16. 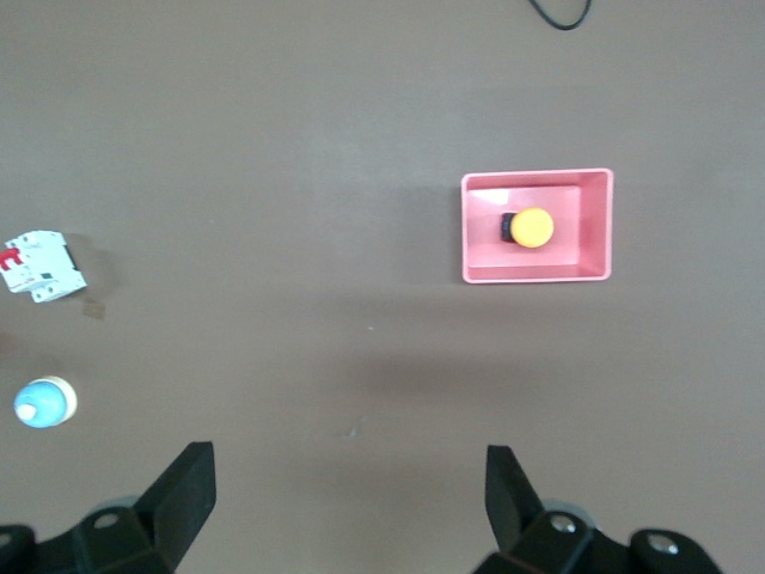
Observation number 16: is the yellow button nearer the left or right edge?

right

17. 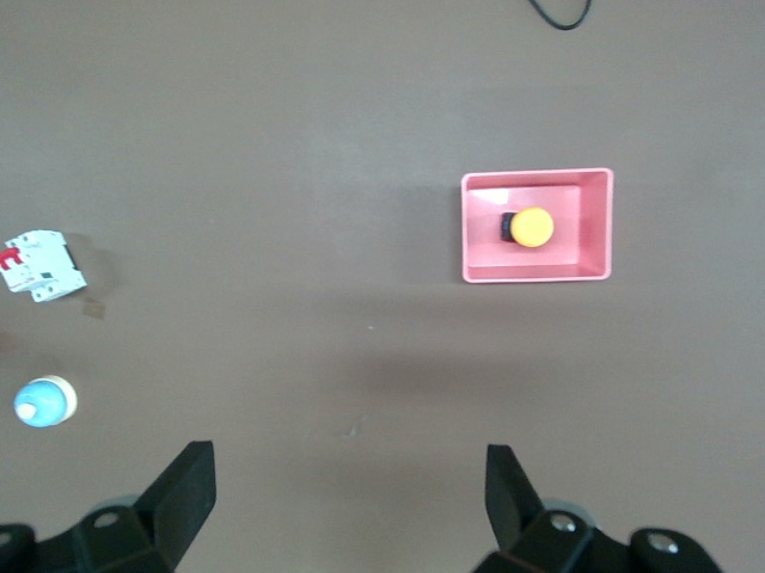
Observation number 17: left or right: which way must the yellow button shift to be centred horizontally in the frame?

left

